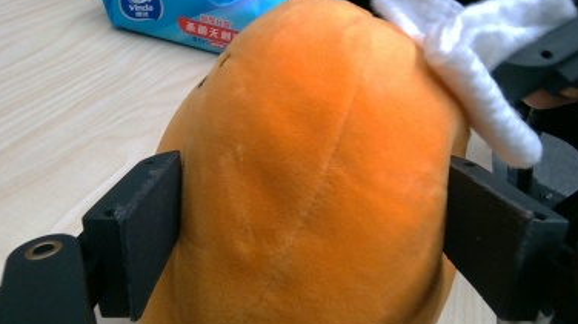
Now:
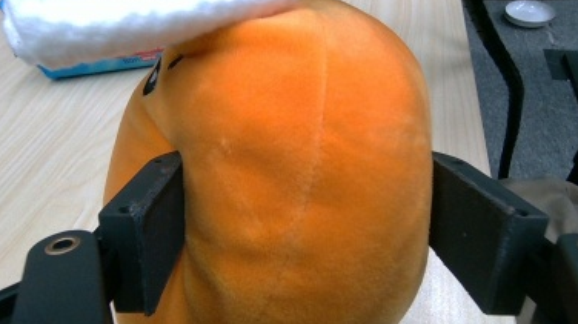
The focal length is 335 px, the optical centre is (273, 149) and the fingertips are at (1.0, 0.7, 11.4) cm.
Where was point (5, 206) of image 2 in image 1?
[43, 131]
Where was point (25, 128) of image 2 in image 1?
[77, 62]
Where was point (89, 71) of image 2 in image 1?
[155, 34]
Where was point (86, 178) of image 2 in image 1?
[133, 134]
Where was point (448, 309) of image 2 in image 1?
out of view
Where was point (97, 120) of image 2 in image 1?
[152, 82]
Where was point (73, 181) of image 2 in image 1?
[118, 132]
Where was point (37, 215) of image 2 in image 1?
[77, 152]
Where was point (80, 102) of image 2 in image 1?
[138, 59]
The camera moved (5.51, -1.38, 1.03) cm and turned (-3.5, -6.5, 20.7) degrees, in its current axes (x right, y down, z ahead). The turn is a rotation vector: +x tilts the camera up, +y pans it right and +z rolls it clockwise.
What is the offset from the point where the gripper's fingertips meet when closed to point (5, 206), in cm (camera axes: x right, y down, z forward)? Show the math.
Match in image 1: (43, 131)
Lens distortion: small
Without the rotation = (43, 131) rotated by (3.5, 6.5, -20.7) degrees = (99, 183)
Shift in x = 99 - 5 = 94 px
Pixels from centre = 99 - 273 = -174 px
Depth = (focal length · move right - pixels from centre · move ahead) / shift = (335 · 5.51 - (-174) · 1.03) / 94 = (1845.85 - (-179.22)) / 94 = 2025.07 / 94 = 21.5 cm
Right of the camera ≈ -17.4 cm
Down from the camera ≈ 3.7 cm
Offset = (right, down, depth) - fingertips = (-17.4, 3.7, 21.5) - (1.0, 0.7, 11.4) = (-18.4, 3.0, 10.1) cm
Would closing now pinch that exact spot? no
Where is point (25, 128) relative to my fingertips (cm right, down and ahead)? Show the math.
Match in image 1: (77, 62)
Lens distortion: small
Without the rotation = (77, 62) rotated by (3.5, 6.5, -20.7) degrees = (102, 111)
Shift in x = 102 - 25 = 77 px
Pixels from centre = 102 - 273 = -171 px
Depth = (focal length · move right - pixels from centre · move ahead) / shift = (335 · 5.51 - (-171) · 1.03) / 77 = (1845.85 - (-176.13)) / 77 = 2021.98 / 77 = 26.3 cm
Right of the camera ≈ -19.7 cm
Down from the camera ≈ -1.7 cm
Offset = (right, down, depth) - fingertips = (-19.7, -1.7, 26.3) - (1.0, 0.7, 11.4) = (-20.7, -2.4, 14.9) cm
Would closing now pinch that exact spot? no
